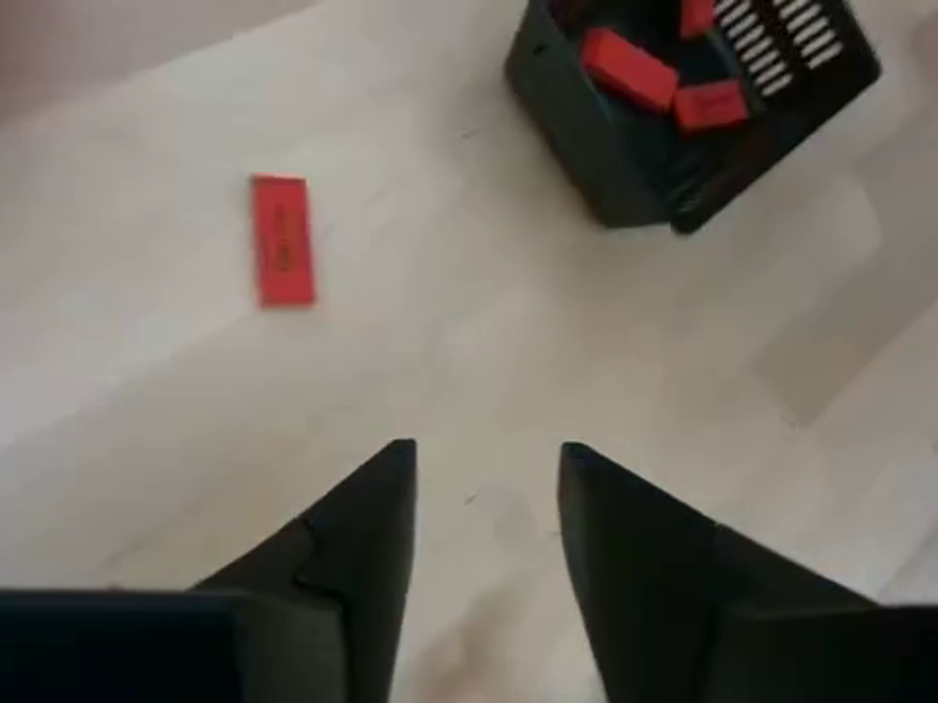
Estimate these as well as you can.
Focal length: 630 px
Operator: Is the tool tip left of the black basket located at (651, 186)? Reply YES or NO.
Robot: YES
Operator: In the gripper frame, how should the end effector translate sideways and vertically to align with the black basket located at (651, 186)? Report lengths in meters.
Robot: 0.07 to the right / 0.04 up
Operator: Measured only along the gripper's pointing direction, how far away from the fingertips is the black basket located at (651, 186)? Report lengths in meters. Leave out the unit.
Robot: 0.15
